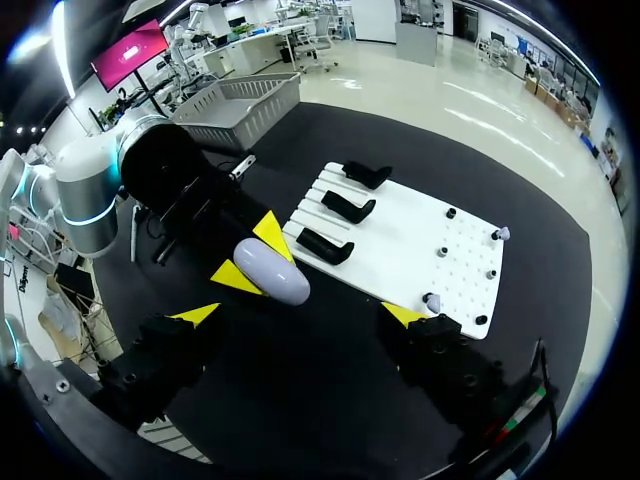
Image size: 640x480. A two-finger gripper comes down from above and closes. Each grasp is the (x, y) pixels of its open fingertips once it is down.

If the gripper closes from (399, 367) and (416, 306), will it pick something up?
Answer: No

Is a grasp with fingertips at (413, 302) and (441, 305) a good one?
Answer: Yes

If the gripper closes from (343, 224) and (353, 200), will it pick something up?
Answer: Yes

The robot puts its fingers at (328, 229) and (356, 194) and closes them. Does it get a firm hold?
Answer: Yes

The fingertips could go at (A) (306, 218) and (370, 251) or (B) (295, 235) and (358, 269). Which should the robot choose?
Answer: B

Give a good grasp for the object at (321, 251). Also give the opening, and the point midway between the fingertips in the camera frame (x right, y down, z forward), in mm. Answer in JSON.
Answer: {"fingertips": [[293, 236], [362, 265]], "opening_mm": 90, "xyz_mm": [21, 20, 242]}

